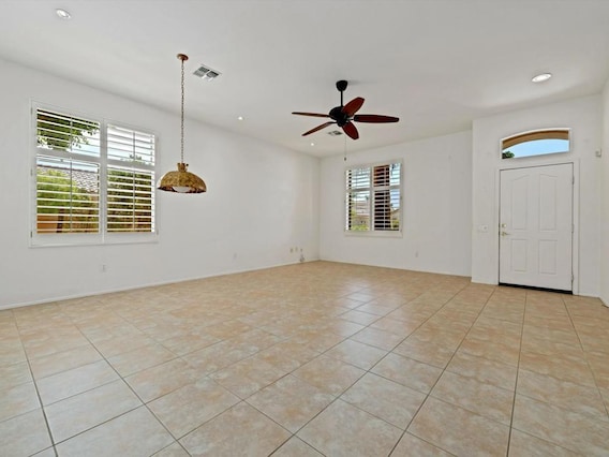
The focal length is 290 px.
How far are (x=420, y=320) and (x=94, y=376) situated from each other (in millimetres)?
3163

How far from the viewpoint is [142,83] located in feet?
13.2

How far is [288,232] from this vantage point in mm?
7742

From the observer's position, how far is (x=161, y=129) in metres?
5.00

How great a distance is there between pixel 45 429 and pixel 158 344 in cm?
107

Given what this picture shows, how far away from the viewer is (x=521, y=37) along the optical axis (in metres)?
3.17

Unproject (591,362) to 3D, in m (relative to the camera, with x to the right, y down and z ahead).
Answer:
(2.32, 1.08, 2.43)

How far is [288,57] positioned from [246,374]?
11.3 feet

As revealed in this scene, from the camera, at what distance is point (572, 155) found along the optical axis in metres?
4.79

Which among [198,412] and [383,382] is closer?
[198,412]

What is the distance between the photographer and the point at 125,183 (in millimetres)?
4521

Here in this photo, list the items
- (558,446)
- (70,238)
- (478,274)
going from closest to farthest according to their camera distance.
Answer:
(558,446)
(70,238)
(478,274)

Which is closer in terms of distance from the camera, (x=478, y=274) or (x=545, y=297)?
(x=545, y=297)

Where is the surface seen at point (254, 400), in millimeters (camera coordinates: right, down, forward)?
(-319, 1085, 1788)

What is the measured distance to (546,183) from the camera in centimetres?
501

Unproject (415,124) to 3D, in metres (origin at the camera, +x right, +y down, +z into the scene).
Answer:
(2.21, -2.08, 5.85)

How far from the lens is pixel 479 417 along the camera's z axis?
66.8 inches

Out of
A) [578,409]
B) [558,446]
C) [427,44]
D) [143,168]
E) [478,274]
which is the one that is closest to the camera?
[558,446]

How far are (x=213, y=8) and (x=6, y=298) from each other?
425 cm

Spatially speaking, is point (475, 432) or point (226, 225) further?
point (226, 225)

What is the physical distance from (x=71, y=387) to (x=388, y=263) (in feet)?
21.6

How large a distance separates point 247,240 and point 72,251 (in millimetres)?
3298

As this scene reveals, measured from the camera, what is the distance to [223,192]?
19.9ft
